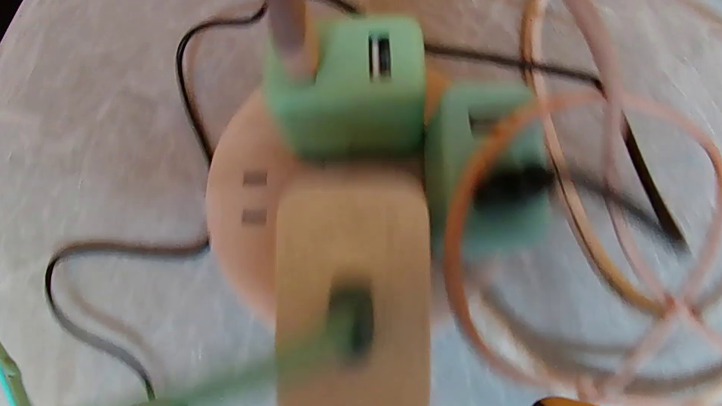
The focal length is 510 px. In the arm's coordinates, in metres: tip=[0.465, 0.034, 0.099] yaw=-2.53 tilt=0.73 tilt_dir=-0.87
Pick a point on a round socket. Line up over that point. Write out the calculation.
Round socket: pixel (231, 217)
Where the gripper would land: (320, 398)
Error right in the picture ≈ -0.033 m
Error up in the picture ≈ 0.047 m
Picture right, in the arm's axes = (cos(yaw), sin(yaw)) = (cos(-2.53), sin(-2.53)) = (-0.819, -0.574)
Picture up, in the arm's axes = (-sin(yaw), cos(yaw)) = (0.574, -0.819)
Move = error right × picture right + error up × picture up = -0.033 × (-0.819, -0.574) + 0.047 × (0.574, -0.819) = (0.054, -0.020) m
New position = tip + move = (0.465, 0.034) + (0.054, -0.020) = (0.519, 0.014) m
Length of the move = √(0.054² + (-0.020)²) = 0.058 m
Lined up already (within 0.02 m)? 0.058 ≥ 0.02, so no
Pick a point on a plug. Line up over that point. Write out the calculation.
Plug: pixel (352, 301)
Where the gripper would land: (320, 398)
Error right in the picture ≈ 0.007 m
Error up in the picture ≈ 0.021 m
Picture right, in the arm's axes = (cos(yaw), sin(yaw)) = (cos(-2.53), sin(-2.53)) = (-0.819, -0.574)
Picture up, in the arm's axes = (-sin(yaw), cos(yaw)) = (0.574, -0.819)
Move = error right × picture right + error up × picture up = 0.007 × (-0.819, -0.574) + 0.021 × (0.574, -0.819) = (0.006, -0.021) m
New position = tip + move = (0.465, 0.034) + (0.006, -0.021) = (0.471, 0.013) m
Length of the move = √(0.006² + (-0.021)²) = 0.022 m
Lined up already (within 0.02 m)? 0.022 ≥ 0.02, so no
